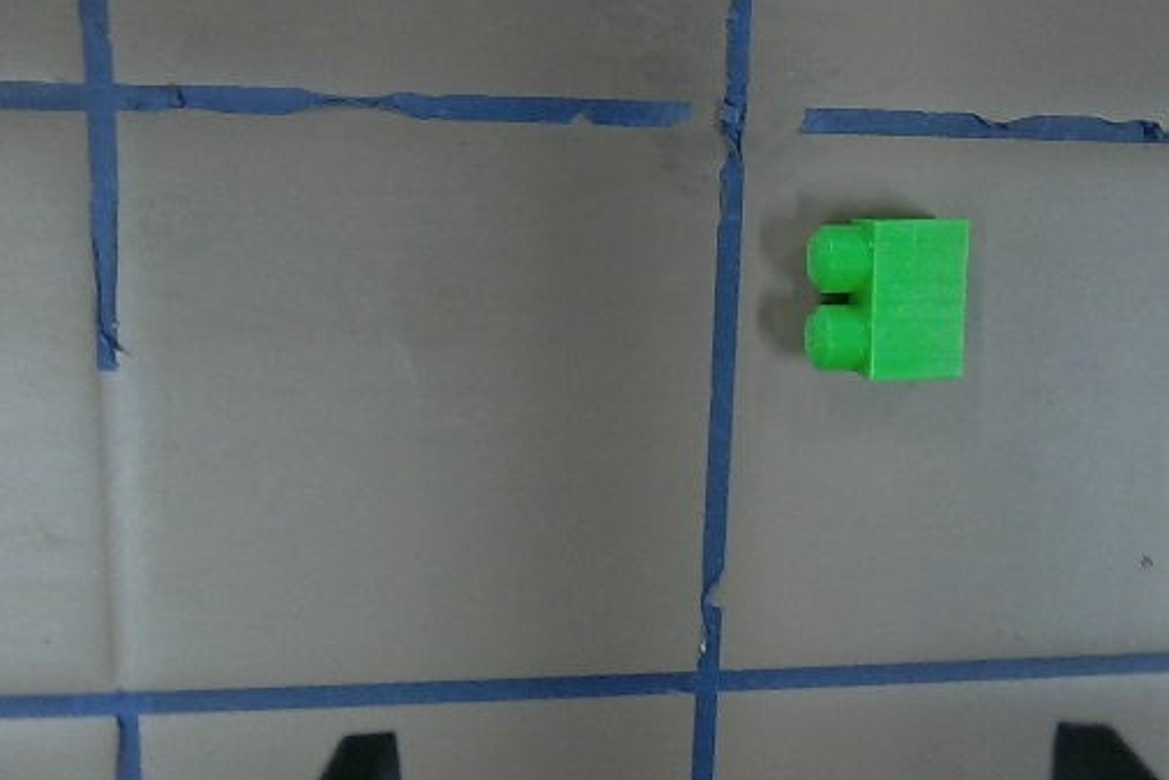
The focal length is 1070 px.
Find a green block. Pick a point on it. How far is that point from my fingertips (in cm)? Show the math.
Where the fingertips would meet: at (719, 753), depth ≈ 16.0 cm
Green block: at (895, 331), depth ≈ 41.3 cm
Ahead = object depth - fingertip depth = 41.3 - 16.0 = 25.3 cm
Right of the fingertips ≈ 8.6 cm
Down from the fingertips ≈ -7.1 cm
Straight-line distance = sqrt(ahead^2 + right^2 + down^2) = sqrt(25.3^2 + 8.6^2 + (-7.1)^2) = 27.6 cm
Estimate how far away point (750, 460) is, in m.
0.449
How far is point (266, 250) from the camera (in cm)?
41.2
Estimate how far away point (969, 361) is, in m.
0.453
